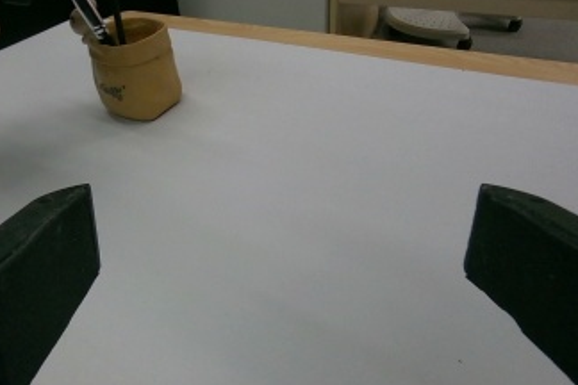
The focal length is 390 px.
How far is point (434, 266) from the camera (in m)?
0.22
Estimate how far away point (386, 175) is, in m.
0.28
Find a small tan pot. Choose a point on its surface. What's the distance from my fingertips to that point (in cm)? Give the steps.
Where the fingertips would meet: pixel (276, 195), depth ~ 11.2 cm
Small tan pot: pixel (136, 79), depth ~ 34.7 cm
Forward = object depth - fingertip depth = 34.7 - 11.2 = 23.5 cm
Right of the fingertips ~ -10.6 cm
Down from the fingertips ~ -9.0 cm
Distance = sqrt(forward**2 + right**2 + down**2) = sqrt(23.5**2 + (-10.6)**2 + (-9.0)**2) = 27.3 cm
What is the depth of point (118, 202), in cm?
29.0
